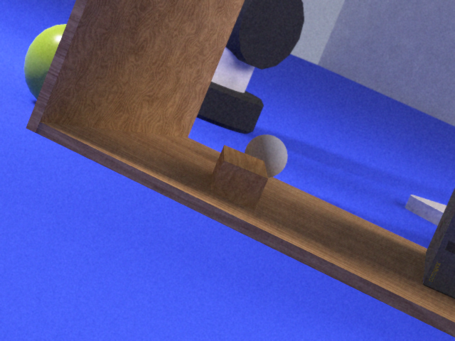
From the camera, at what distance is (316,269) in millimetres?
601

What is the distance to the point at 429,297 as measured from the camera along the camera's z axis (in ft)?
2.024

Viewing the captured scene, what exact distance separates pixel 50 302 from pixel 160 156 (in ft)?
1.146

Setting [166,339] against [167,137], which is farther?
[167,137]

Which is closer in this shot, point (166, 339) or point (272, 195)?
point (166, 339)

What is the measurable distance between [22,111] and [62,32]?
0.214 feet

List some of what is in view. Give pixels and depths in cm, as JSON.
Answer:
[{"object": "ball", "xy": [269, 153], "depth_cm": 79.2}]

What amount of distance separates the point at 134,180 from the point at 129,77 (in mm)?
117

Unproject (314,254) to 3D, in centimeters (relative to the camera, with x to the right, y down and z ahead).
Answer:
(4.4, 4.3, 60.2)

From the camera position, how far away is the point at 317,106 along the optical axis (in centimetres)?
216.5

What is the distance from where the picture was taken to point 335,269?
598mm

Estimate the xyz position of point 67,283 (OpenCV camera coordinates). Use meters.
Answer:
(-0.054, 0.038, 0.397)

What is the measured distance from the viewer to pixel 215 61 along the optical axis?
0.849 meters

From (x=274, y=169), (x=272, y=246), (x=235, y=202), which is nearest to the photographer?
(x=272, y=246)

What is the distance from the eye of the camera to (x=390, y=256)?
0.702 metres

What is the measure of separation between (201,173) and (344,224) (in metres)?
0.104

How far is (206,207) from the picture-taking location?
62.2cm

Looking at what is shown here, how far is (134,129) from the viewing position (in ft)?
2.536
